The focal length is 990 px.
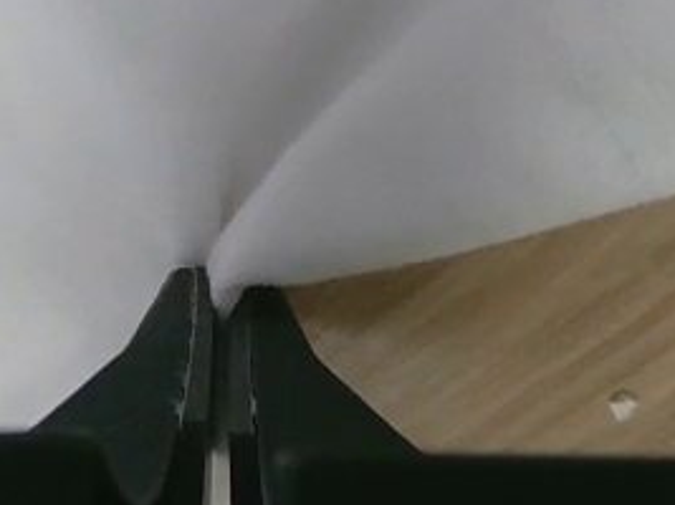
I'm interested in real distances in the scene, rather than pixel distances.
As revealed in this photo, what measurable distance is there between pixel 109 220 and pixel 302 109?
3.6cm

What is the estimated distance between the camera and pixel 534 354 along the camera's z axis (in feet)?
0.483

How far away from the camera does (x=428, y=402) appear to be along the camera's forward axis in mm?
155

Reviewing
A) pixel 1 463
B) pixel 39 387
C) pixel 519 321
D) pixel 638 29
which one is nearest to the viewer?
pixel 1 463

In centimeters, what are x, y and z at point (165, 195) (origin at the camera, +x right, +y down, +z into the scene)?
(-2.6, -0.9, 14.7)

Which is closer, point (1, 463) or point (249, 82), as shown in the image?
point (1, 463)

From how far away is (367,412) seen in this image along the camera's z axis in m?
0.093

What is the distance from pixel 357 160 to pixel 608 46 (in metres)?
0.036

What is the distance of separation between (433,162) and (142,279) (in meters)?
0.050

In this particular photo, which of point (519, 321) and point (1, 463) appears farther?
point (519, 321)

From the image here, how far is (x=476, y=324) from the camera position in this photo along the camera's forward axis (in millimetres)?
148

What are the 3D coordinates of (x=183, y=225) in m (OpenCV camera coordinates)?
(-0.024, -0.004, 0.149)

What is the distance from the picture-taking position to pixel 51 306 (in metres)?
0.160

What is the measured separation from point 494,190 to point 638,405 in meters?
0.038

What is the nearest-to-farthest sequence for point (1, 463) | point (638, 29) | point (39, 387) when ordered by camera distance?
point (1, 463), point (638, 29), point (39, 387)

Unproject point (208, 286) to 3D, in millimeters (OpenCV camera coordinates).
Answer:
(-18, 5, 136)

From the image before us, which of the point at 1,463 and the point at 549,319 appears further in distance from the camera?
the point at 549,319

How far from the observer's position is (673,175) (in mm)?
132

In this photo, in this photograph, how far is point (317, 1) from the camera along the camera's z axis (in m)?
0.131

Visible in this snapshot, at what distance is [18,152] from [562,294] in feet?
0.275

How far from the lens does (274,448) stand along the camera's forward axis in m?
0.082

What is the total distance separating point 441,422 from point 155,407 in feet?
0.239

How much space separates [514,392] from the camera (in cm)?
15.1
